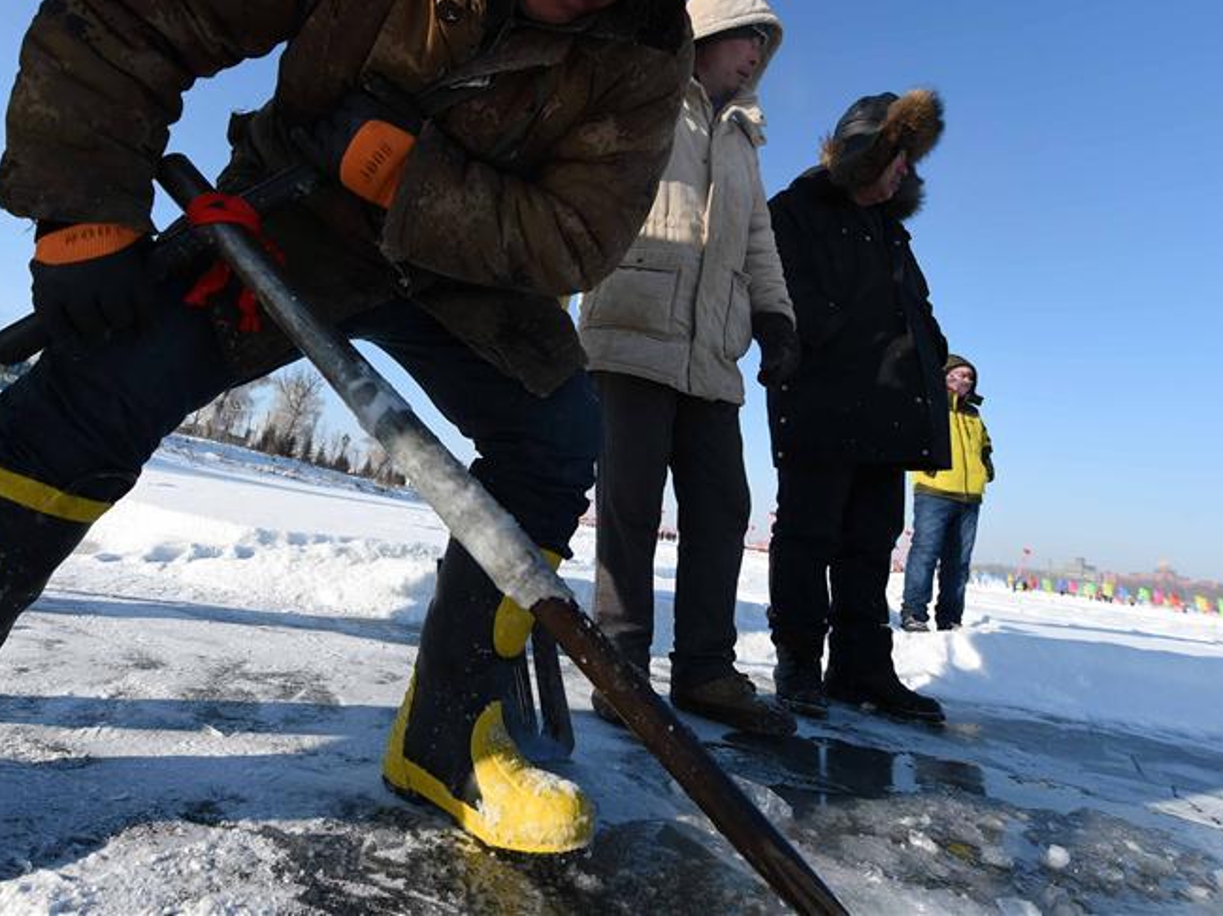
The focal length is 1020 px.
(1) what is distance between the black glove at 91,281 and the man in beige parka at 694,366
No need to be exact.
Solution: ~1.2 meters
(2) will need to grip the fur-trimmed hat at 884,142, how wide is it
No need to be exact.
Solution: ~0.3 meters
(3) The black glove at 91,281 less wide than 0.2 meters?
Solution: yes
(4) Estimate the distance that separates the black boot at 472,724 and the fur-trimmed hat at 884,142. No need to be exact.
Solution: ~1.9 meters
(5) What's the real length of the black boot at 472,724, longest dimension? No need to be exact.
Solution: ~0.4 meters
